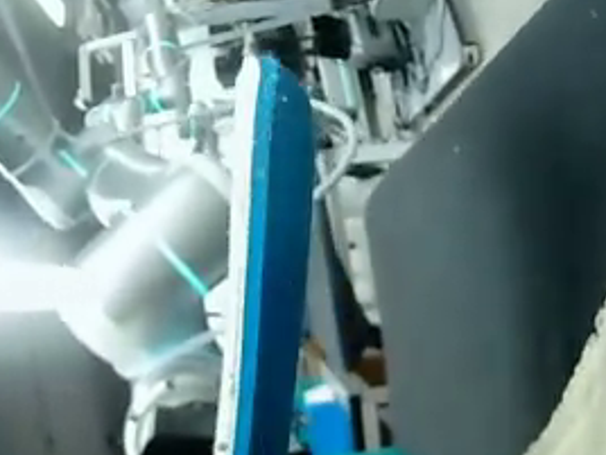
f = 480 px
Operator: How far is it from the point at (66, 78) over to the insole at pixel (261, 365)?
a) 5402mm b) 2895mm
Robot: a
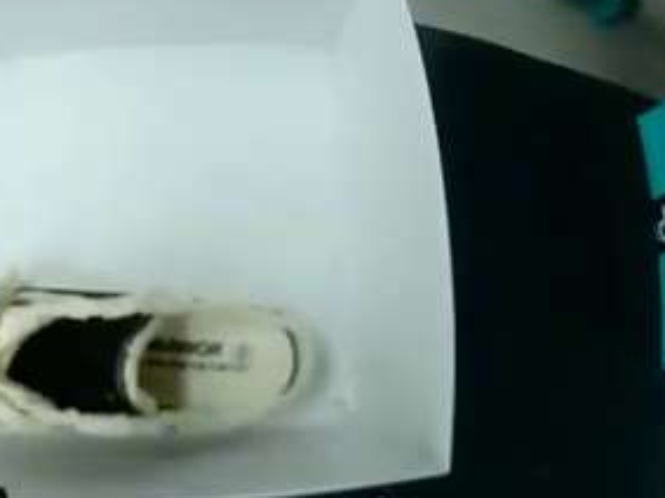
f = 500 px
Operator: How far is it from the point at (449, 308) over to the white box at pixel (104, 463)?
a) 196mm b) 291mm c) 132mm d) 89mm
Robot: a
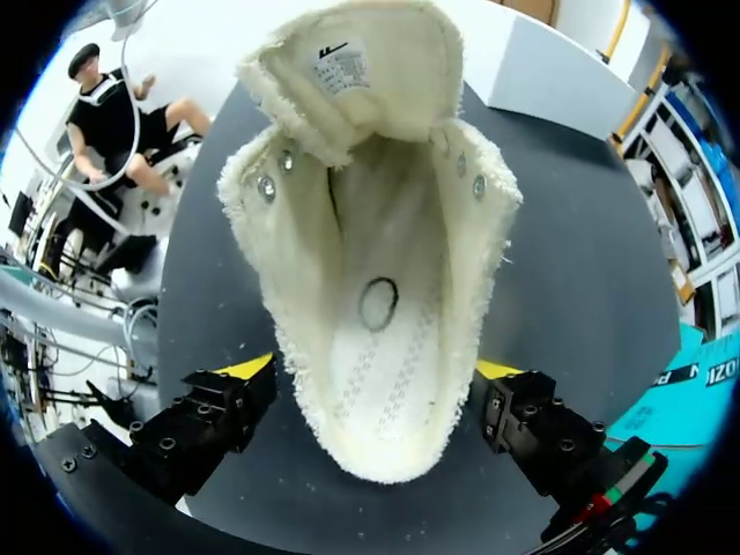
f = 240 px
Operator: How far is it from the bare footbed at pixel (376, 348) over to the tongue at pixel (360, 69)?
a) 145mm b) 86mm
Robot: a
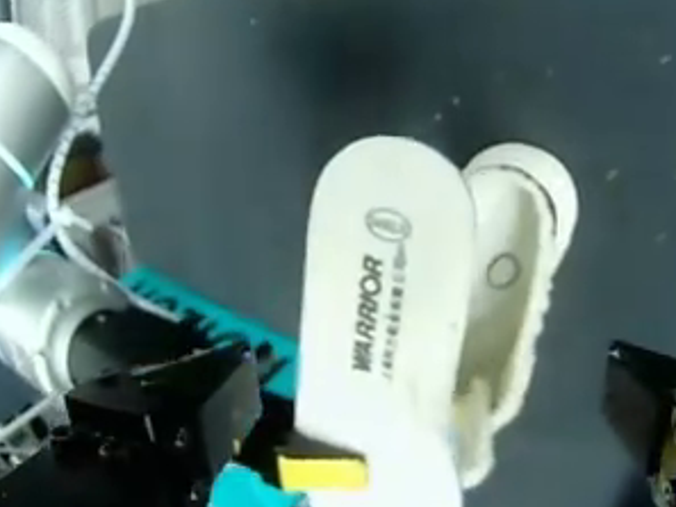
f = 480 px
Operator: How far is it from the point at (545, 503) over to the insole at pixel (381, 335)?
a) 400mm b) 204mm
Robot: a
